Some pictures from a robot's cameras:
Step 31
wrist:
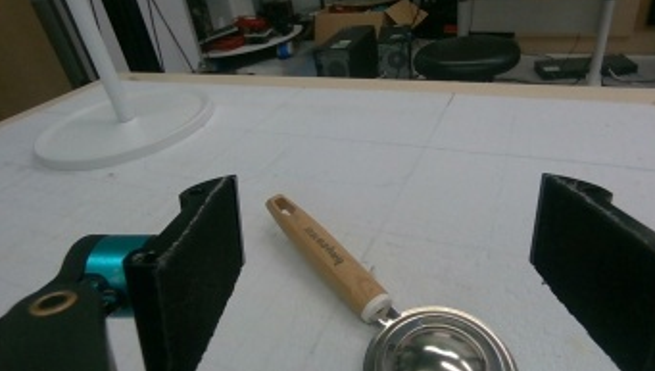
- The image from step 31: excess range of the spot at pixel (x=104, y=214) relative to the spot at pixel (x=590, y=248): 290 millimeters.
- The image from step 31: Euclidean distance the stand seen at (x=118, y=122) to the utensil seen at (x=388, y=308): 443 millimeters.
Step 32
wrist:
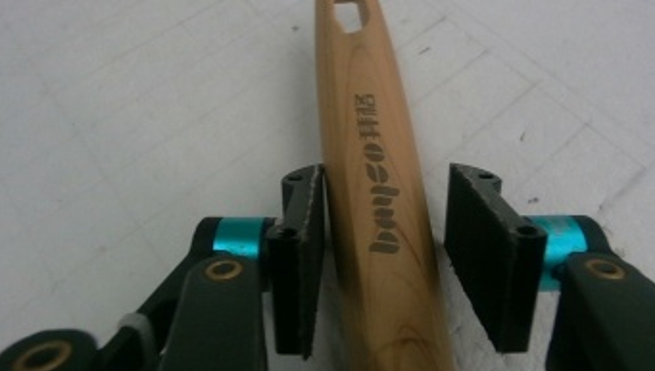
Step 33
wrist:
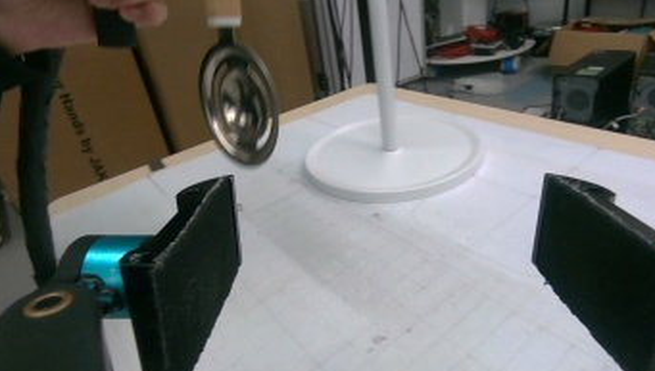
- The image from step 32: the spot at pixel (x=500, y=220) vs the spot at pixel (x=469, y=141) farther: The spot at pixel (x=469, y=141).
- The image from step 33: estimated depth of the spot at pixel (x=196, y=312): 80 millimeters.
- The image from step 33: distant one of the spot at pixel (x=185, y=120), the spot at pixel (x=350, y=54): The spot at pixel (x=185, y=120).
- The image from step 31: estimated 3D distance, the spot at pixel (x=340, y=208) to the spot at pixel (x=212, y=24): 3540 millimeters.
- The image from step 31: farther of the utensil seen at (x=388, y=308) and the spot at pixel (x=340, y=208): The spot at pixel (x=340, y=208).
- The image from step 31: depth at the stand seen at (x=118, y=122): 529 millimeters.
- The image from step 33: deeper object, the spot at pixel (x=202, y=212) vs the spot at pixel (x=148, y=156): The spot at pixel (x=148, y=156).
